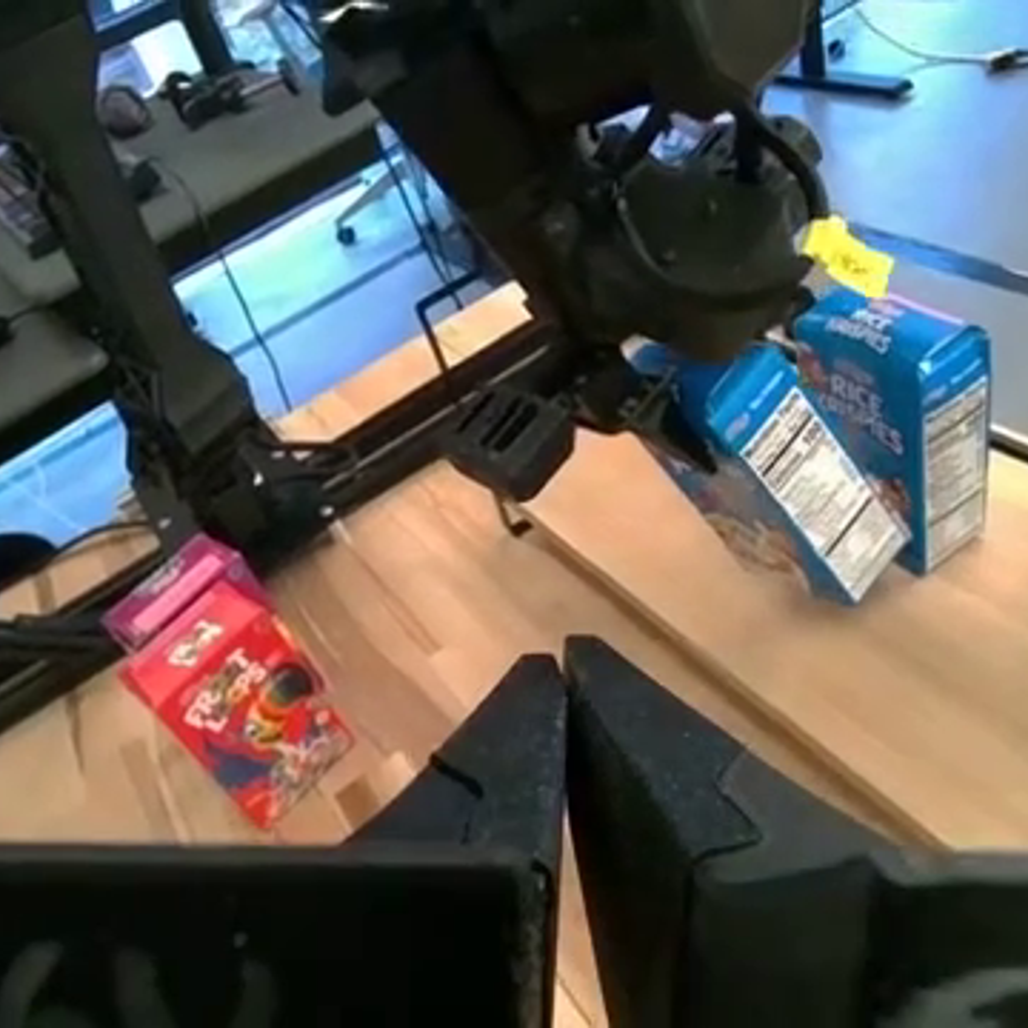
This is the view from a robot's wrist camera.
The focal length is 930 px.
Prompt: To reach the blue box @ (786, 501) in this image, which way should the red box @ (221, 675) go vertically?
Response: up

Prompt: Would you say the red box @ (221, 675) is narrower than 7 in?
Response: yes

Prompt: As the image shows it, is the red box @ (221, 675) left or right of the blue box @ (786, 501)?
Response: left

